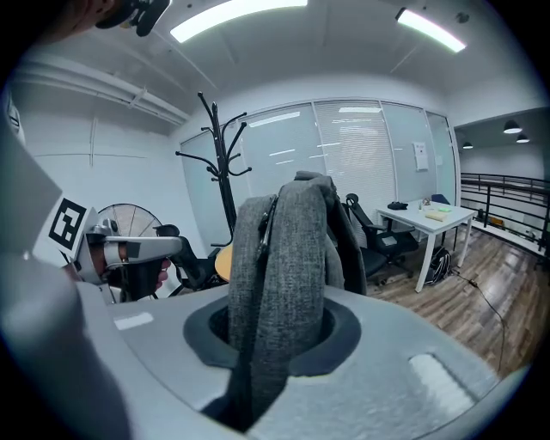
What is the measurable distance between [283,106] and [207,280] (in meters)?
2.383

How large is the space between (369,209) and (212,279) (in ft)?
7.685

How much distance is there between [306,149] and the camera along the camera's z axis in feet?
5.109

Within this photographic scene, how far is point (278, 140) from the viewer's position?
1572 mm

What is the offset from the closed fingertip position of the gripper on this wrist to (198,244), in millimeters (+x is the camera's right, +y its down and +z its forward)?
(-1302, 432, 1907)

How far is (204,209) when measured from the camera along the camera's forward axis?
6.248ft

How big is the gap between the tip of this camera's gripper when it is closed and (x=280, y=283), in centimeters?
4.9

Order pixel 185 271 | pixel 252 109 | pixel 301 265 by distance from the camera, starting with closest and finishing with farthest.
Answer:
pixel 301 265, pixel 185 271, pixel 252 109

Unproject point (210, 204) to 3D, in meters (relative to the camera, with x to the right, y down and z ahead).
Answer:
(-0.989, -0.186, 1.871)

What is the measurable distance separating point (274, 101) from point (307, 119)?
530 millimetres

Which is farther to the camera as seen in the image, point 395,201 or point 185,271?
point 395,201

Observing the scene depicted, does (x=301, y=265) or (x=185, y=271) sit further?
(x=185, y=271)

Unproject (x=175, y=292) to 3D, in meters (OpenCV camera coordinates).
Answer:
(-1.520, 1.167, 1.525)

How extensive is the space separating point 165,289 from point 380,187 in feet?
11.145

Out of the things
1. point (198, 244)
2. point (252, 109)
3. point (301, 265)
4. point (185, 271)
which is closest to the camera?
point (301, 265)

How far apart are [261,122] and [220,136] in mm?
1362

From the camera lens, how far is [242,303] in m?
0.063

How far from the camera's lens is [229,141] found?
5.386ft

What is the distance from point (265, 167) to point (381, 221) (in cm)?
178.4

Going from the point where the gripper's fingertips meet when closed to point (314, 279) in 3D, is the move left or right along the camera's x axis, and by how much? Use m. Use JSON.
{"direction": "right", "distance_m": 0.027}

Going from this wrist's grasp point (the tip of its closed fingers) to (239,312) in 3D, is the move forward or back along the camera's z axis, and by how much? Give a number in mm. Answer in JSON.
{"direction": "back", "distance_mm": 44}

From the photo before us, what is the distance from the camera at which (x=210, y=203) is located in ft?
6.128

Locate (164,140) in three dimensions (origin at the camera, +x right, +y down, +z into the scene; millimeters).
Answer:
(-1771, -1211, 1522)

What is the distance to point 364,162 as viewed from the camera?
58.40 inches

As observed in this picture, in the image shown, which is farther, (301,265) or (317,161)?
(317,161)

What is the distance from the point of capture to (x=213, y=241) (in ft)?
6.584

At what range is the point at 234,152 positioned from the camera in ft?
5.444
